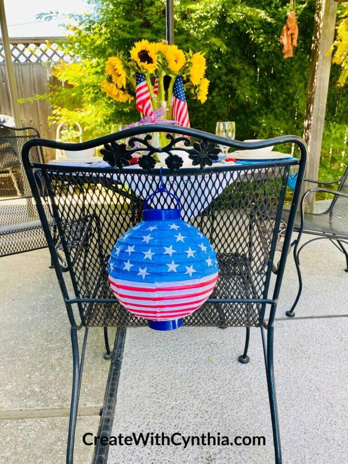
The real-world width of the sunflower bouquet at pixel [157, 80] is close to 0.39 m.
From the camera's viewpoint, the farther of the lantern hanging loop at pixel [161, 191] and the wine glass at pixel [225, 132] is the wine glass.
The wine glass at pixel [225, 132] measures 0.07 m across.
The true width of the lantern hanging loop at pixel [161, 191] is 0.07 m.
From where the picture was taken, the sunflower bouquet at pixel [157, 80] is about 1.75 m away.
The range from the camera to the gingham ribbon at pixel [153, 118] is 1.57 m.
